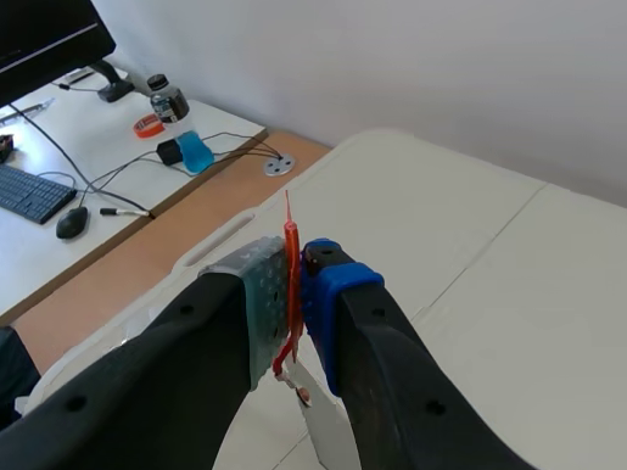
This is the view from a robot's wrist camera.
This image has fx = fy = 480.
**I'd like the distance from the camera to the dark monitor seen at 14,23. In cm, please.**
122.9 cm

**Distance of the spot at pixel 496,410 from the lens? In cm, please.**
35.6 cm

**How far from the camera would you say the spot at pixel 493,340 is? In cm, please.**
39.8 cm

